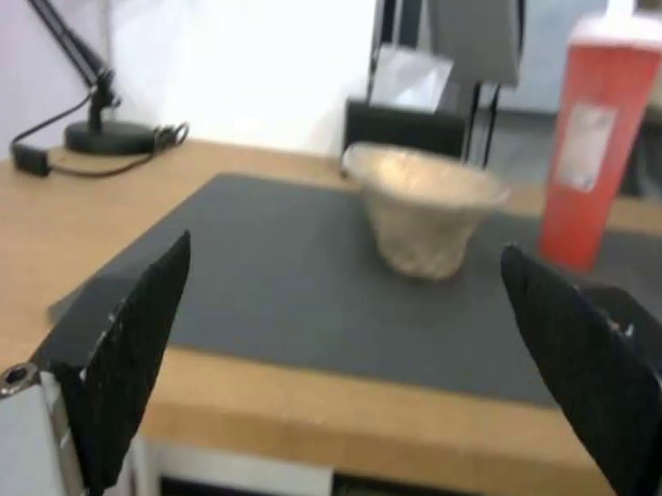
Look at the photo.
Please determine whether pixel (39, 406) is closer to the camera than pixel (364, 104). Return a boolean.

True

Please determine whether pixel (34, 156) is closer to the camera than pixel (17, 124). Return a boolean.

True

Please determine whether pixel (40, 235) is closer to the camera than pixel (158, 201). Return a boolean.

True

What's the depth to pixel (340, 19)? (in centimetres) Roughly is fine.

Approximately 79 cm

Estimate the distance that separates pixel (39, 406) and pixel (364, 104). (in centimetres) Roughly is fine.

Approximately 65 cm

